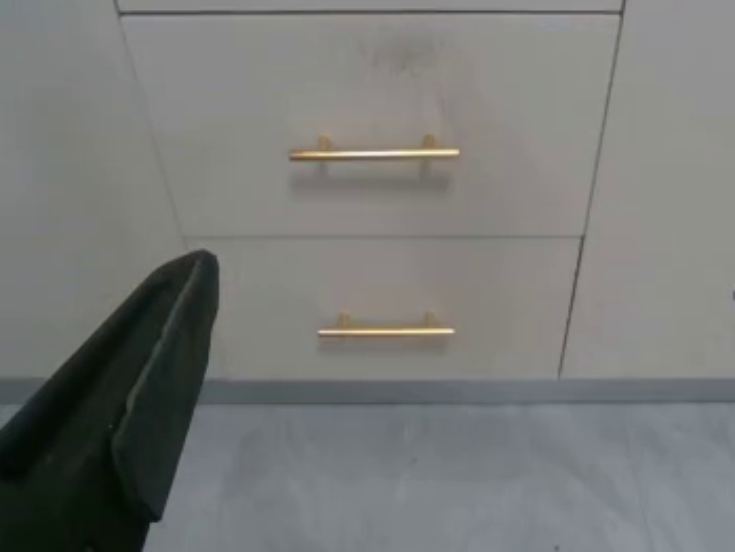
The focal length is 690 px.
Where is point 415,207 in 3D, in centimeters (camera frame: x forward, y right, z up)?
(69.4, 5.0, 6.8)

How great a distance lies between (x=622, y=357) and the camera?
841mm

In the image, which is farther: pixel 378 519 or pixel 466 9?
pixel 378 519

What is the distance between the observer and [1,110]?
655 millimetres

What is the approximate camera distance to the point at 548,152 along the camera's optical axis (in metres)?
0.646

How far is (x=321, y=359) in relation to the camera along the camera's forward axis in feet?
2.810

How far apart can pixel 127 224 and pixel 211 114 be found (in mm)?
168

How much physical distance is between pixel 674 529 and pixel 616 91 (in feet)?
1.703

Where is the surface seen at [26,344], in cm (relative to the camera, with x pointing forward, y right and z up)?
(87.8, -41.2, -8.4)

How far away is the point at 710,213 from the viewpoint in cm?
68.9

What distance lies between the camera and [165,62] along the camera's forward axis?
608 millimetres

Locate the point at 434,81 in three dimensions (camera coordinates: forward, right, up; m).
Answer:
(0.605, 0.060, 0.170)

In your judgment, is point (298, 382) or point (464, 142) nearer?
point (464, 142)

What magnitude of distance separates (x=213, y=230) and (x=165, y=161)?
8.7 centimetres

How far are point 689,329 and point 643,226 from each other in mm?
188

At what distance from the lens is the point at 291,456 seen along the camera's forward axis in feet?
2.991

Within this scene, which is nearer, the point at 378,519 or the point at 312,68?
the point at 312,68

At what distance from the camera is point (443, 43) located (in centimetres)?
58.2

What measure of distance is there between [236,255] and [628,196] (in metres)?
0.411

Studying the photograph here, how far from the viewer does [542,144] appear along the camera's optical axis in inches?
25.25

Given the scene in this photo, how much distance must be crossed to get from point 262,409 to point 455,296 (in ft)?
1.164
